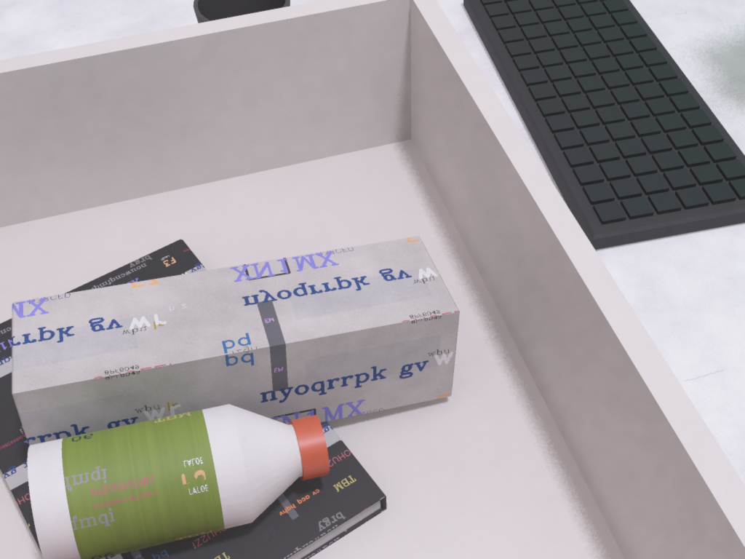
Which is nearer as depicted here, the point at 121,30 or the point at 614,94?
the point at 614,94

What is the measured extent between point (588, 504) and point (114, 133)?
37.2 centimetres

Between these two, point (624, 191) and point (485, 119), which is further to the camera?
point (624, 191)

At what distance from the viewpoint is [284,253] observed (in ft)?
2.056

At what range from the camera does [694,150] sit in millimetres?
661

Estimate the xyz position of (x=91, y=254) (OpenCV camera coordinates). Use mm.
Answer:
(-184, -16, 632)

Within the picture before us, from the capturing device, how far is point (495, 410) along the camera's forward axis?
0.538 meters

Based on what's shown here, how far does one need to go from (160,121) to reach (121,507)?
28.6 cm

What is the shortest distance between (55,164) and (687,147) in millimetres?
427

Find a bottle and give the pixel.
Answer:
(166, 479)

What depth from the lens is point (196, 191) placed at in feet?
2.198

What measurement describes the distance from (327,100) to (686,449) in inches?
14.40

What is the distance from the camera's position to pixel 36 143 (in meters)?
0.613

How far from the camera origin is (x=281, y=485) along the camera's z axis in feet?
1.513

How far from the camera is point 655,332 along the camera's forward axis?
1.890 ft

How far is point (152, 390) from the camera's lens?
0.471 meters

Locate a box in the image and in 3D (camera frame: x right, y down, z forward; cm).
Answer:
(239, 342), at (-6.6, 3.1, 47.7)

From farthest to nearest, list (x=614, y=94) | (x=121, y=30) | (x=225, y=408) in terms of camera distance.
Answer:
1. (x=121, y=30)
2. (x=614, y=94)
3. (x=225, y=408)

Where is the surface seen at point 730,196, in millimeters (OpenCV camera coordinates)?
(234, -54, 629)
